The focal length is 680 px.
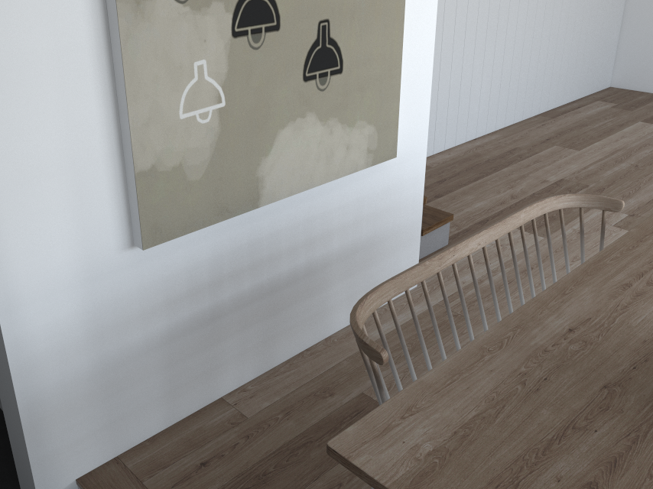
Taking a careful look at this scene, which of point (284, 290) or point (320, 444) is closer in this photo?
point (320, 444)

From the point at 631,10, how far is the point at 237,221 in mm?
6296

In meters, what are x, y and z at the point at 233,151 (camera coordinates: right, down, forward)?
(-0.32, -0.32, 2.30)

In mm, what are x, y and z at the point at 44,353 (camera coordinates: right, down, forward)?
(-884, 343, 2077)

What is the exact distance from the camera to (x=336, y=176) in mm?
2746

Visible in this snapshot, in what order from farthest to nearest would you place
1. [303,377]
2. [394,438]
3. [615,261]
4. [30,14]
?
[303,377] > [615,261] > [30,14] > [394,438]

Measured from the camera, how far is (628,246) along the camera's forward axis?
2332 millimetres

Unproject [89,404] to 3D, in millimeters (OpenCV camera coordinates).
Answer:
(-807, 546, 2271)

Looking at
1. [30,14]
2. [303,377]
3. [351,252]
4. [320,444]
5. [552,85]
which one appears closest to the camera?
[30,14]

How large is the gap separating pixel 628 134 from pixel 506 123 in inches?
39.2

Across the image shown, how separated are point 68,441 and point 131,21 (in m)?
1.40

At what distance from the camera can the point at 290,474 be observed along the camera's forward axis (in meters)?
2.39

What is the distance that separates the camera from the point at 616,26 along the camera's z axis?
7.23 meters

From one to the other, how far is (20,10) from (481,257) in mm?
2842

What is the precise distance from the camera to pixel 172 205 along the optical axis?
86.0 inches

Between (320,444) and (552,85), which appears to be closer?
(320,444)

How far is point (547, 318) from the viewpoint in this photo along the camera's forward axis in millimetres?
1920

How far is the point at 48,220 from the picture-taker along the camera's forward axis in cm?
194

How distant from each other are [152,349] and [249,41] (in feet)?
3.71

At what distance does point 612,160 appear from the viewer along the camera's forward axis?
5.39m

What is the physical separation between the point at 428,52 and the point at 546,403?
6.14 ft

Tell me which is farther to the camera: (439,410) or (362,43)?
(362,43)

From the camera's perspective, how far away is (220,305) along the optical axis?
258cm
